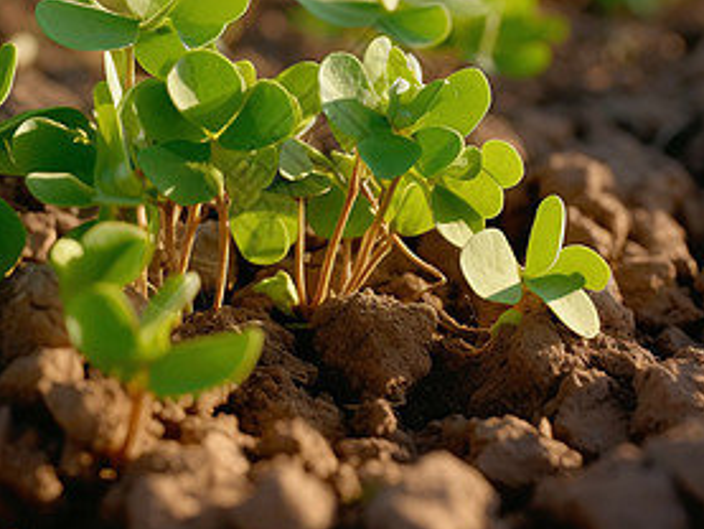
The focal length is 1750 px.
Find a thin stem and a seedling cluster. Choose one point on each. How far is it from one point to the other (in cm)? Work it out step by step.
Thin stem: at (336, 237), depth ≈ 36.1 cm
Seedling cluster: at (171, 181), depth ≈ 33.1 cm
Gap in the image plane ≈ 3.4 cm
Depth gap = 36.1 - 33.1 = 3.0 cm
Total distance = sqrt(gap in the image plane^2 + depth gap^2) = sqrt(3.4^2 + 3.0^2) = 4.5 cm
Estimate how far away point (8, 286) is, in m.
0.340
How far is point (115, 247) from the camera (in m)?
0.313
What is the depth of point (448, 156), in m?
0.339
